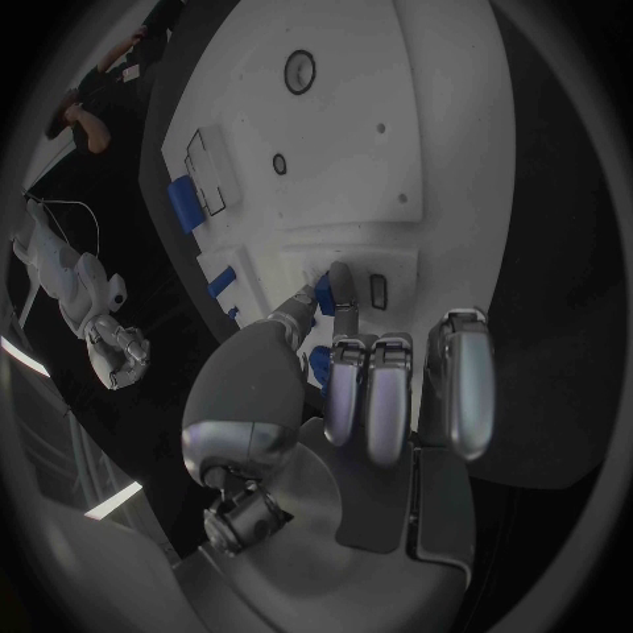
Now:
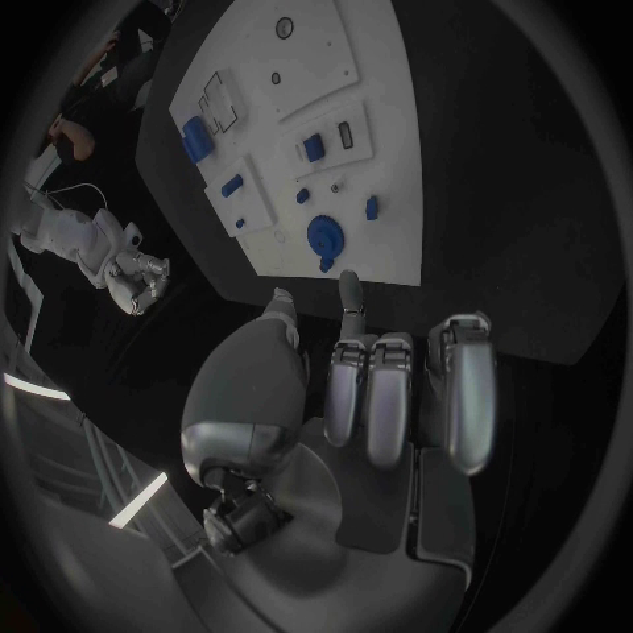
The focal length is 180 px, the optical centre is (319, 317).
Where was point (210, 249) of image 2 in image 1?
[206, 304]
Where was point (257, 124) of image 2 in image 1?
[254, 217]
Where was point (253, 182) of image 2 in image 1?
[248, 285]
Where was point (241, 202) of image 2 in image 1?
[235, 293]
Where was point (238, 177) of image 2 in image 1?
[230, 270]
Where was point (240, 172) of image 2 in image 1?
[233, 266]
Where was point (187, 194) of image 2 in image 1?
[183, 246]
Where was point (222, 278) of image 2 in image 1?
[217, 331]
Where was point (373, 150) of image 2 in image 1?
[412, 317]
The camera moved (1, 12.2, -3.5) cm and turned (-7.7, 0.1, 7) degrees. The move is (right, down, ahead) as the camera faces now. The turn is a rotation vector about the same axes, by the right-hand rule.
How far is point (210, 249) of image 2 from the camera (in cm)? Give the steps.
In image 1: (206, 304)
Lens distortion: too large to triangulate
Depth ≈ 50.2 cm
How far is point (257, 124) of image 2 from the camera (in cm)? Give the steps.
In image 1: (254, 217)
Lens distortion: too large to triangulate
Depth ≈ 18.6 cm
